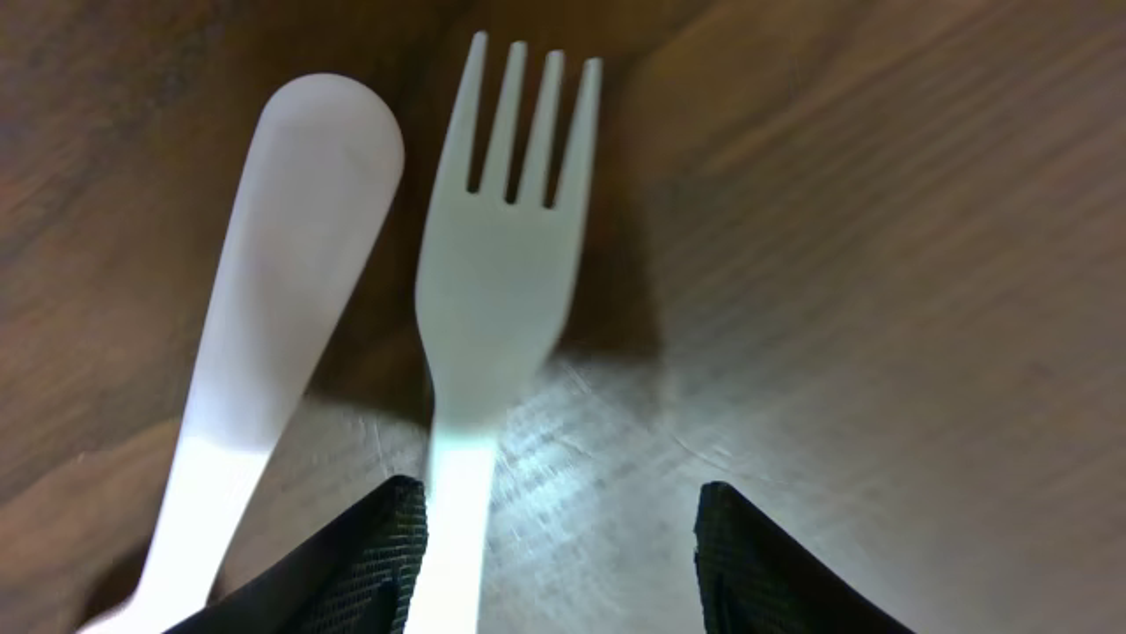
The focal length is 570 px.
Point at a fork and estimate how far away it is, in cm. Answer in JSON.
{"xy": [498, 261], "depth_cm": 9.8}
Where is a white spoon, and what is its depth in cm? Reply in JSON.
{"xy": [322, 169], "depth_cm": 9.3}
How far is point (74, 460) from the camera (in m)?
0.108
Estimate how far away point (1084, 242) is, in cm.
10.4
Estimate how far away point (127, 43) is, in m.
0.086
